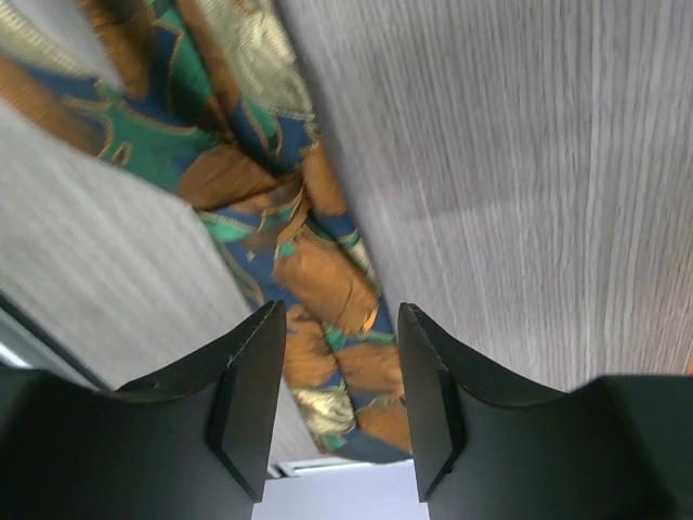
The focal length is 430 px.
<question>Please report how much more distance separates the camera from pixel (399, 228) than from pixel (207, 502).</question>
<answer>11.1 centimetres</answer>
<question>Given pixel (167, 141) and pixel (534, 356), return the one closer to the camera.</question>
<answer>Pixel (167, 141)</answer>
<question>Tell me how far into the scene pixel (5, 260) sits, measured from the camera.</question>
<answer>20.8 centimetres</answer>
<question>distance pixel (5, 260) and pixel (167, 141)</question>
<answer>14.1 centimetres</answer>
